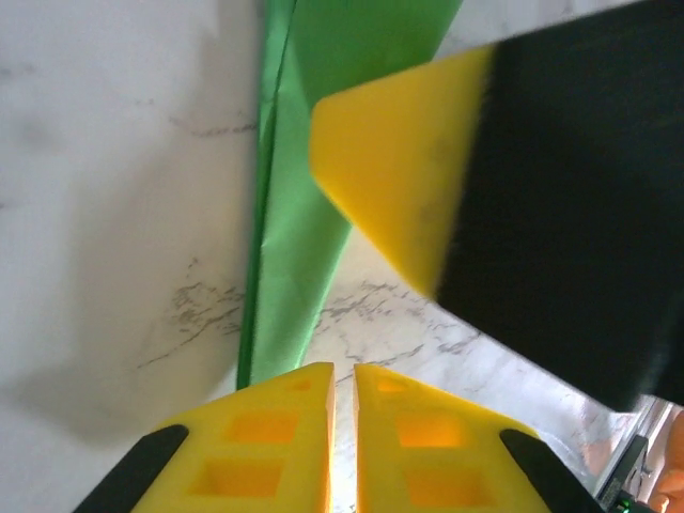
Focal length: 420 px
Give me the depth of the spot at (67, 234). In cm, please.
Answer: 6.9 cm.
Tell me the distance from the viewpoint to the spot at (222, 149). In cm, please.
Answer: 8.4 cm.
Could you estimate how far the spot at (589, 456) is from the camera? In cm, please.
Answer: 31.4 cm.
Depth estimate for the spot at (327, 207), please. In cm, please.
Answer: 10.1 cm.
